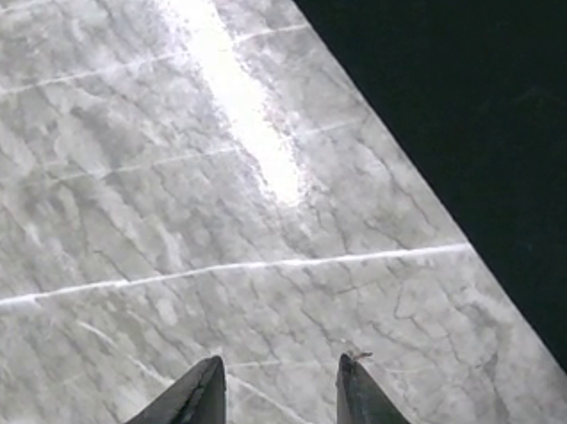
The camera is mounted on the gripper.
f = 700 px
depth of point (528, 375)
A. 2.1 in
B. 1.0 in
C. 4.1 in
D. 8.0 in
D. 8.0 in
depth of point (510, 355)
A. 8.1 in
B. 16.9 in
A. 8.1 in
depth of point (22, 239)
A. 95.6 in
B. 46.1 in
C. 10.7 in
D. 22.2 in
C. 10.7 in
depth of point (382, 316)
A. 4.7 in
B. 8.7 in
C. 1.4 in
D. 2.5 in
B. 8.7 in
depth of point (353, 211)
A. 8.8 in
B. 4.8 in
A. 8.8 in
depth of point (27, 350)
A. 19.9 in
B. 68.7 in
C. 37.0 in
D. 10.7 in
D. 10.7 in
